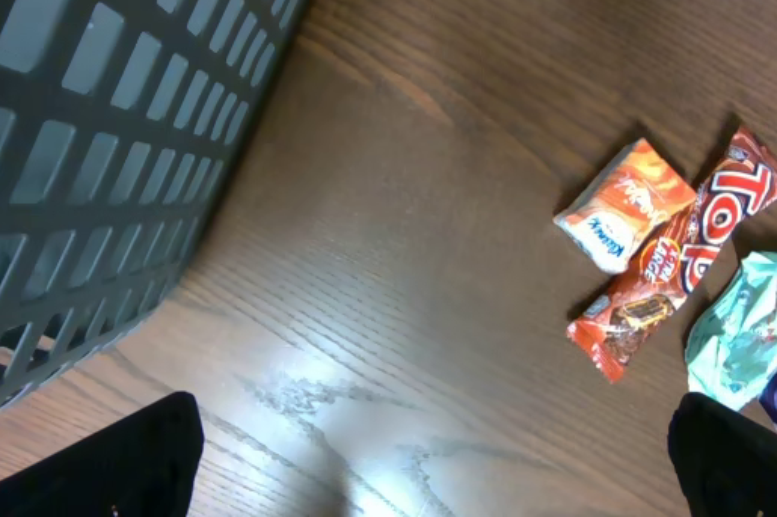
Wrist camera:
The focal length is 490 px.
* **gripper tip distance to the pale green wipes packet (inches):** 11.5
